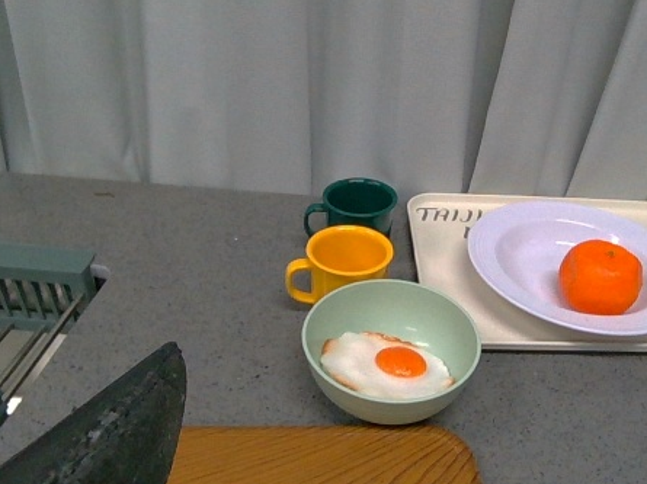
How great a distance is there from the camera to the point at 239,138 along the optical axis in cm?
71.2

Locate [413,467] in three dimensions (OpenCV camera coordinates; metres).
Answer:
(0.061, 0.153, 0.387)

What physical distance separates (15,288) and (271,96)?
0.341 metres

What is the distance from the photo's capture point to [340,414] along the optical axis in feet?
1.439

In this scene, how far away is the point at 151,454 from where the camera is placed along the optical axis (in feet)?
0.286

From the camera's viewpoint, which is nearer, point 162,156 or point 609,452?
point 609,452

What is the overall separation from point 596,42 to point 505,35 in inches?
4.01

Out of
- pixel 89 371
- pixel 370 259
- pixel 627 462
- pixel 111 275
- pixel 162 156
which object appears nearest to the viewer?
pixel 627 462

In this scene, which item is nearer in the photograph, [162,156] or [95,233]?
[95,233]

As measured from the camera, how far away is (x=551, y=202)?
26.04 inches

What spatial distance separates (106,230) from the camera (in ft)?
2.204

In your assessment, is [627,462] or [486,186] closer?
[627,462]

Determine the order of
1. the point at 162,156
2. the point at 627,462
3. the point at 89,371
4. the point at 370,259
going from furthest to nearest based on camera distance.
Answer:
the point at 162,156, the point at 370,259, the point at 89,371, the point at 627,462

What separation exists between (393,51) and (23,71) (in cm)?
41.6

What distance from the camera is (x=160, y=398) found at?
89 millimetres

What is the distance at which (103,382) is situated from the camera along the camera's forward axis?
0.471 meters

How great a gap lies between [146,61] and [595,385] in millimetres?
574

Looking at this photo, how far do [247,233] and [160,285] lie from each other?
125mm

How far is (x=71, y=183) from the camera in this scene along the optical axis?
2.518ft

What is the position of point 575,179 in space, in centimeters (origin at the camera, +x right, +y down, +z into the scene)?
(30.9, -7.7, 69.2)

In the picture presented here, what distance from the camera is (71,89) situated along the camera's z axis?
2.299ft

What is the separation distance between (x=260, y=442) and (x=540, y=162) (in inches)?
18.78

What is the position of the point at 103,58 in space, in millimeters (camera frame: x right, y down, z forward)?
(-249, -209, 687)
